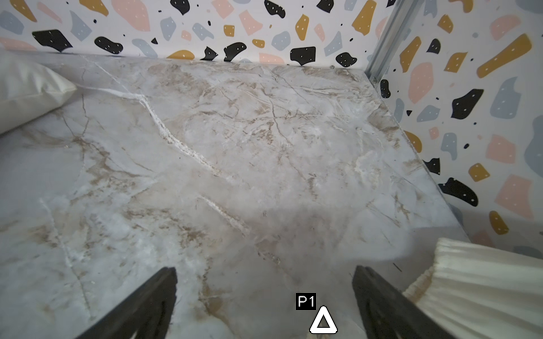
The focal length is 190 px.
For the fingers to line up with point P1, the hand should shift 1.8 inches to the right.
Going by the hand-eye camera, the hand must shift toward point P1 down.
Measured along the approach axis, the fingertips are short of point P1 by 1.0 inches.
